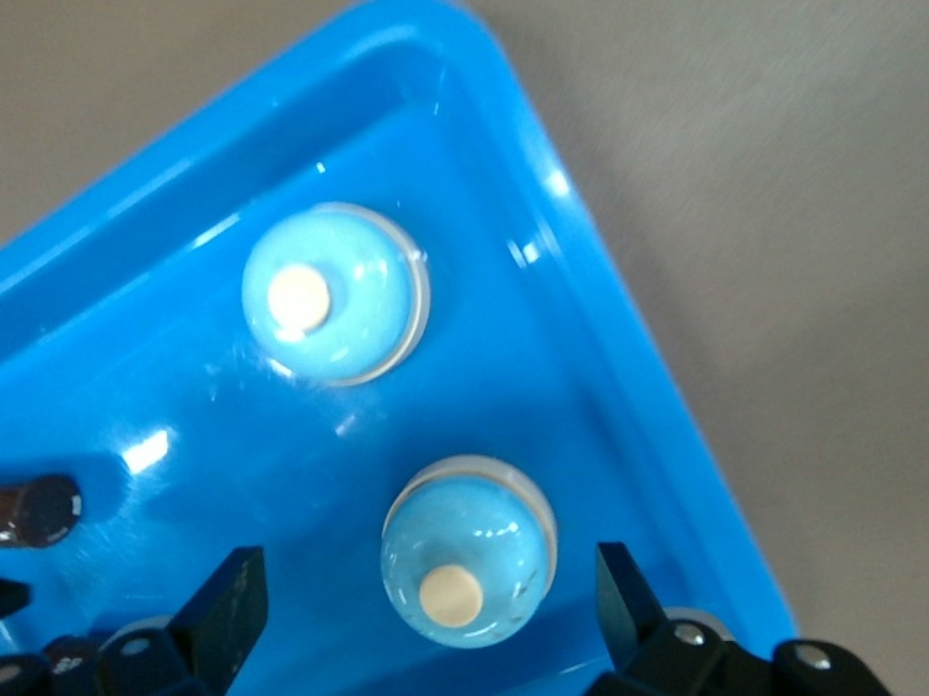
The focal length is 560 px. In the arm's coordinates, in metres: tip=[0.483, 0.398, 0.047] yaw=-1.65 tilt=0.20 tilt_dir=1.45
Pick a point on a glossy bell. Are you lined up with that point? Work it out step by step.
Glossy bell: pixel (469, 547)
Going straight down, the gripper lands at: (438, 539)
Offset right in the picture ≈ 0.010 m
Offset up in the picture ≈ -0.002 m
Picture right, in the arm's axes = (cos(yaw), sin(yaw)) = (cos(-1.65), sin(-1.65)) = (-0.079, -0.997)
Picture up, in the arm's axes = (-sin(yaw), cos(yaw)) = (0.997, -0.079)
Move = offset right × picture right + offset up × picture up = 0.010 × (-0.079, -0.997) + (-0.002) × (0.997, -0.079) = (-0.003, -0.010) m
New position = tip + move = (0.483, 0.398) + (-0.003, -0.010) = (0.480, 0.388) m
Distance to move = √((-0.003)² + (-0.010)²) = 0.010 m
Lined up (within 0.02 m)? 0.010 < 0.02, so yes
